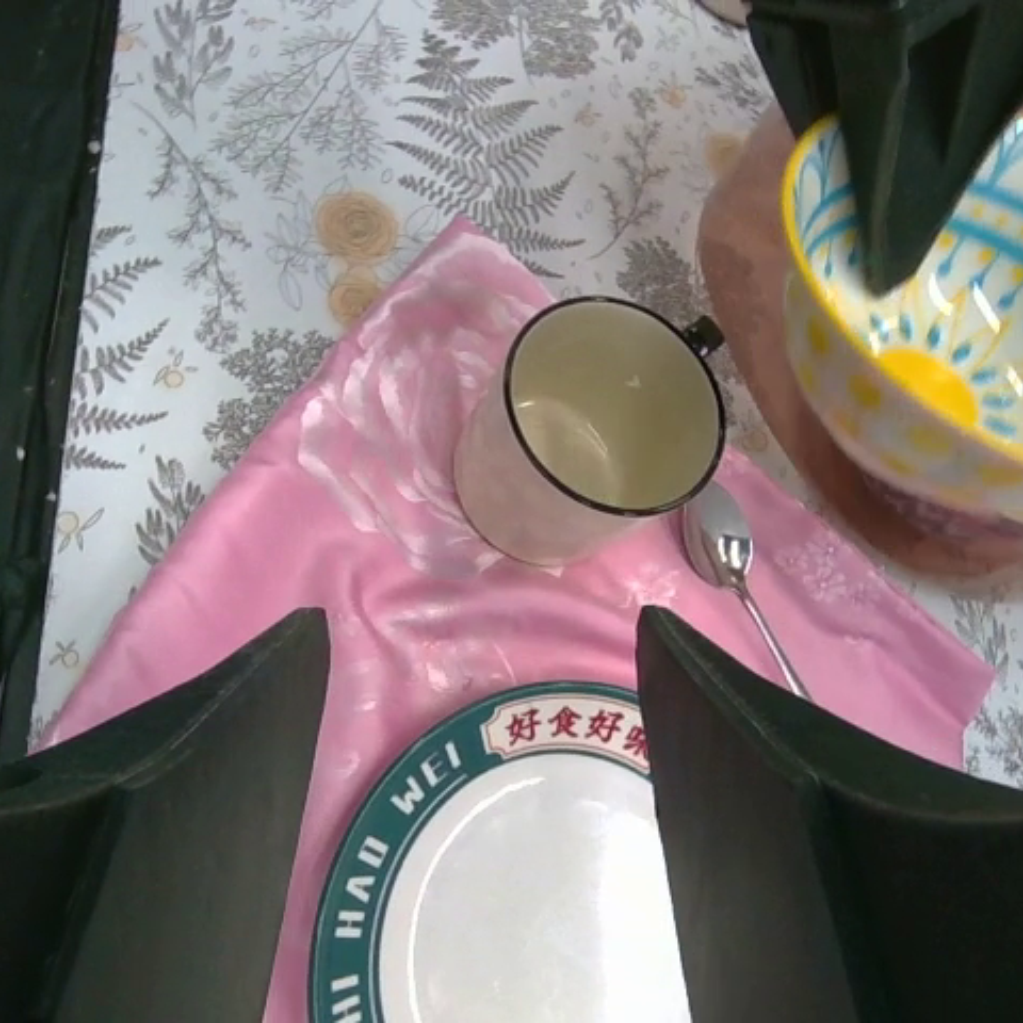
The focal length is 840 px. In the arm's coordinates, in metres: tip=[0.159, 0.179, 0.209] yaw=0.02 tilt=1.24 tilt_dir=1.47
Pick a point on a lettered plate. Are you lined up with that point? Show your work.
Lettered plate: at (495, 894)
Spot straight below the gripper: (323, 731)
Gap right in the picture: about 0.068 m
Gap up in the picture: about -0.058 m
Picture right, in the arm's axes = (cos(yaw), sin(yaw)) = (cos(0.02), sin(0.02)) = (1.000, 0.020)
Picture up, in the arm's axes = (-sin(yaw), cos(yaw)) = (-0.020, 1.000)
Move = gap right * picture right + gap up * picture up = 0.068 * (1.000, 0.020) + (-0.058) * (-0.020, 1.000) = (0.069, -0.057) m
Target = tip + move = (0.159, 0.179) + (0.069, -0.057) = (0.228, 0.122) m
Length of the move = sqrt(0.069^2 + (-0.057)^2) = 0.089 m
Lined up (within 0.02 m)? 0.089 >= 0.02, so no
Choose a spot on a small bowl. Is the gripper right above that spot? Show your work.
Small bowl: at (996, 388)
Spot straight below the gripper: (323, 731)
Gap right in the picture: about 0.154 m
Gap up in the picture: about 0.081 m
Picture right, in the arm's axes = (cos(yaw), sin(yaw)) = (cos(0.02), sin(0.02)) = (1.000, 0.020)
Picture up, in the arm's axes = (-sin(yaw), cos(yaw)) = (-0.020, 1.000)
Move = gap right * picture right + gap up * picture up = 0.154 * (1.000, 0.020) + 0.081 * (-0.020, 1.000) = (0.152, 0.084) m
Target = tip + move = (0.159, 0.179) + (0.152, 0.084) = (0.311, 0.263) m
Length of the move = sqrt(0.152^2 + 0.084^2) = 0.174 m
Lined up (within 0.02 m)? 0.174 >= 0.02, so no
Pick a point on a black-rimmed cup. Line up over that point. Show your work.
Black-rimmed cup: at (595, 435)
Spot straight below the gripper: (323, 731)
Gap right in the picture: about 0.113 m
Gap up in the picture: about 0.134 m
Picture right, in the arm's axes = (cos(yaw), sin(yaw)) = (cos(0.02), sin(0.02)) = (1.000, 0.020)
Picture up, in the arm's axes = (-sin(yaw), cos(yaw)) = (-0.020, 1.000)
Move = gap right * picture right + gap up * picture up = 0.113 * (1.000, 0.020) + 0.134 * (-0.020, 1.000) = (0.110, 0.136) m
Target = tip + move = (0.159, 0.179) + (0.110, 0.136) = (0.269, 0.315) m
Length of the move = sqrt(0.110^2 + 0.136^2) = 0.175 m
Lined up before the move (within 0.02 m)? 0.175 >= 0.02, so no
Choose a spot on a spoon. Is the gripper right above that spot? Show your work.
Spoon: at (717, 538)
Spot straight below the gripper: (323, 731)
Gap right in the picture: about 0.170 m
Gap up in the picture: about 0.090 m
Picture right, in the arm's axes = (cos(yaw), sin(yaw)) = (cos(0.02), sin(0.02)) = (1.000, 0.020)
Picture up, in the arm's axes = (-sin(yaw), cos(yaw)) = (-0.020, 1.000)
Move = gap right * picture right + gap up * picture up = 0.170 * (1.000, 0.020) + 0.090 * (-0.020, 1.000) = (0.168, 0.093) m
Target = tip + move = (0.159, 0.179) + (0.168, 0.093) = (0.327, 0.272) m
Length of the move = sqrt(0.168^2 + 0.093^2) = 0.192 m
Lined up (within 0.02 m)? 0.192 >= 0.02, so no
